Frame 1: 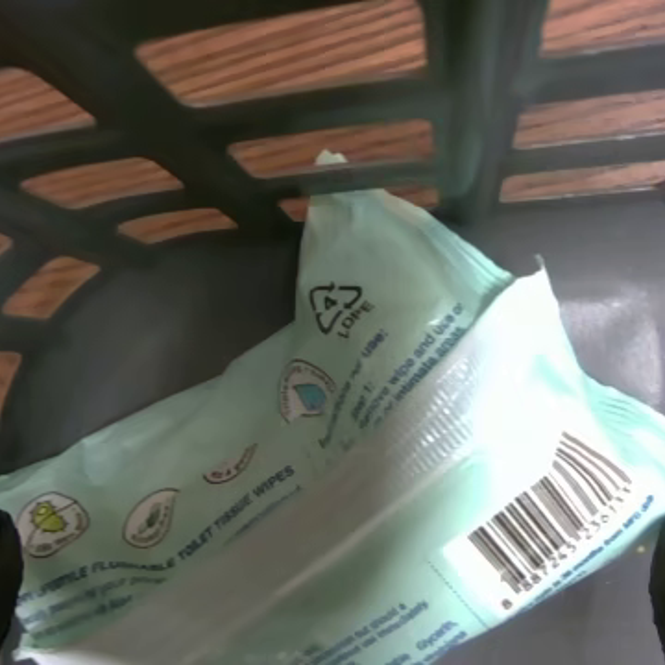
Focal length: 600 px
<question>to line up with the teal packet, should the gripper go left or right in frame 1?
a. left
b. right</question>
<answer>b</answer>
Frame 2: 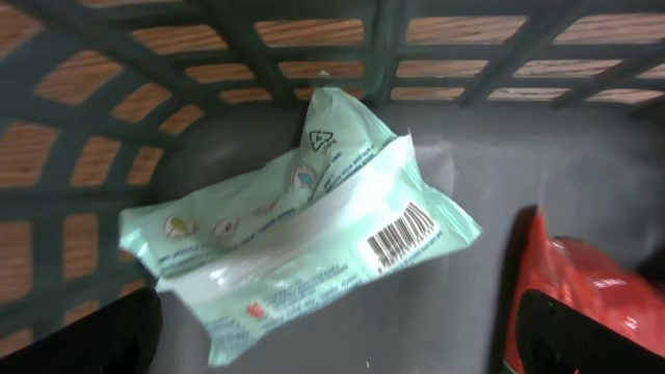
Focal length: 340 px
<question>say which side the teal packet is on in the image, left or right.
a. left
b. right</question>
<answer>a</answer>
